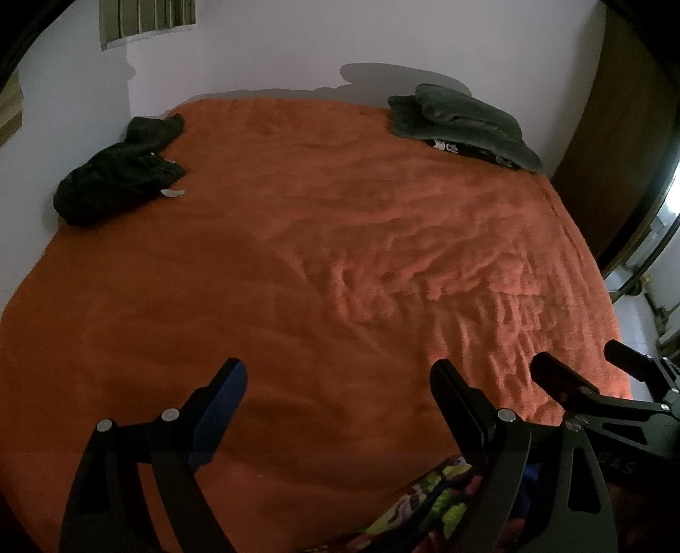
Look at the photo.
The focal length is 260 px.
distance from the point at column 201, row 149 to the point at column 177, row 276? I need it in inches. I get 16.8 inches.
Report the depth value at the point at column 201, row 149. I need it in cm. The point at column 201, row 149 sits about 55.6 centimetres away.
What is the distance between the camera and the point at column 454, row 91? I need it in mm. I'd say 591 millimetres.
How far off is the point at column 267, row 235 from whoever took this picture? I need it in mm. Looks like 392 millimetres.
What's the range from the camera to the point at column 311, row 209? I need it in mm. About 433 millimetres.
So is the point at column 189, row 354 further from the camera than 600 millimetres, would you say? No.
